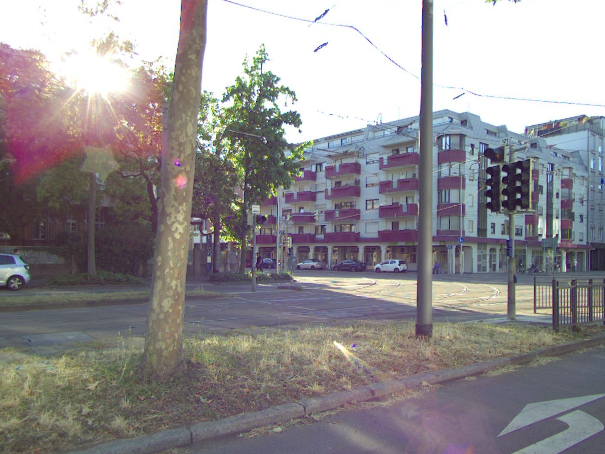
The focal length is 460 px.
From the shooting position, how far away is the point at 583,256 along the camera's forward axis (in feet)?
244

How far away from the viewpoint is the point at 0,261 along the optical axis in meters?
18.3

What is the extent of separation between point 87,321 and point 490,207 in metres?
9.69

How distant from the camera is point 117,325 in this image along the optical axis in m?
9.26

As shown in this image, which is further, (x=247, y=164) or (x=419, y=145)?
(x=247, y=164)

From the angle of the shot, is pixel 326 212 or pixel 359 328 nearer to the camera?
pixel 359 328

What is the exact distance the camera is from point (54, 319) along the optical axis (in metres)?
9.72

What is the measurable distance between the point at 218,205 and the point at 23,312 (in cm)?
1709

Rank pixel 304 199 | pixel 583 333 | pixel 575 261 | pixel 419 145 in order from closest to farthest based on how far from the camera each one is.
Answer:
pixel 419 145
pixel 583 333
pixel 304 199
pixel 575 261

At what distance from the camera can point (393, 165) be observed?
5562 centimetres

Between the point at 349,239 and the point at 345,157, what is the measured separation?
1031cm

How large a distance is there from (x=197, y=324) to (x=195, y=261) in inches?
838

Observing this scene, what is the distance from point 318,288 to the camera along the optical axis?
20189 millimetres

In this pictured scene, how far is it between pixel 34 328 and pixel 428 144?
811 centimetres

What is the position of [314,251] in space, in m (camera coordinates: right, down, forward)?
(1.62, 3.59, 68.59)

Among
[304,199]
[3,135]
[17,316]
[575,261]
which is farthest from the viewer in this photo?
[575,261]

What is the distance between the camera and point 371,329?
788 cm

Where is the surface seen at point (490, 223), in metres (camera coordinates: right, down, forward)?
(22.25, -0.27, 56.73)

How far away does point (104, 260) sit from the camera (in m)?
26.1

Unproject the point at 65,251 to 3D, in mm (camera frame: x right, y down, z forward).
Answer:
(-13424, 1307, 24669)

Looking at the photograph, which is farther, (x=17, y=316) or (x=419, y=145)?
(x=17, y=316)

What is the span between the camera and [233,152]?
101 ft

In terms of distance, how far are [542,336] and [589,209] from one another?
81.2 m
